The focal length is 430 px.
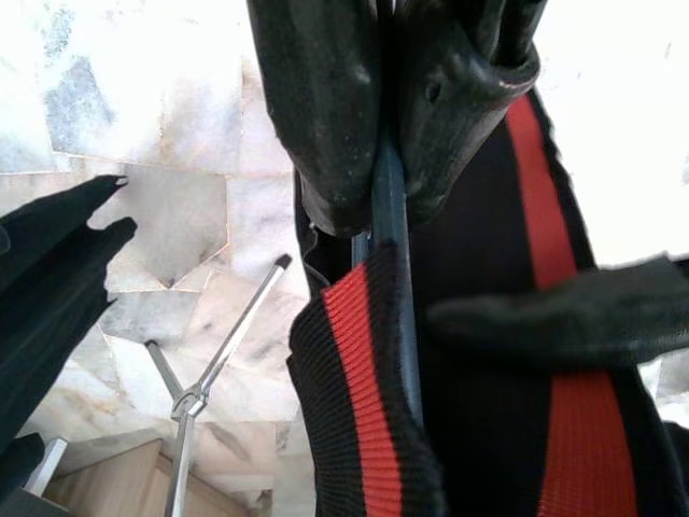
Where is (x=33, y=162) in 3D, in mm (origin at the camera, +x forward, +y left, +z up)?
(846, 617, 205)

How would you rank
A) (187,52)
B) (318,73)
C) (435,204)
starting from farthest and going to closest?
(187,52) > (435,204) > (318,73)

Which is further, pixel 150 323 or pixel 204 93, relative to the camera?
pixel 150 323

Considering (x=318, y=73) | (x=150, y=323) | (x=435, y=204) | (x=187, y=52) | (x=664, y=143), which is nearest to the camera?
(x=318, y=73)

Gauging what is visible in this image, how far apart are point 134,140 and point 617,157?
0.990m

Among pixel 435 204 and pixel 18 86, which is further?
pixel 18 86

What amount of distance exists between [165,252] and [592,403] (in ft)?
3.221

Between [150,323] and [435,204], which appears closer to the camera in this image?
[435,204]

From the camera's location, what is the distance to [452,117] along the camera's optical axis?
0.195 ft

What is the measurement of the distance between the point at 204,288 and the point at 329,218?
1.011 meters

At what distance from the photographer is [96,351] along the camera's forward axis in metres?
1.136

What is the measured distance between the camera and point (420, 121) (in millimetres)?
62

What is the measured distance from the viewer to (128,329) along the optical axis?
3.599 feet

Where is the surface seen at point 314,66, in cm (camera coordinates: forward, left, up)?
(5.5, 0.4, 2.5)

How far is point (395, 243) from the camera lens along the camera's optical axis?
6.4 centimetres

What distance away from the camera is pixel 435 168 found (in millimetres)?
67

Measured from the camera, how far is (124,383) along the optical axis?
3.975 feet

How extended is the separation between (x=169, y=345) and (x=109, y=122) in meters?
0.584

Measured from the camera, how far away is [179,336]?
1.121m

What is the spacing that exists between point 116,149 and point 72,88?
0.401 feet

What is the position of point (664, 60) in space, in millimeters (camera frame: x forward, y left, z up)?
(793, -596, 380)

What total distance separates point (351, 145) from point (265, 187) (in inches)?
34.01

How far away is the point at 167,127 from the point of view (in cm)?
82.1
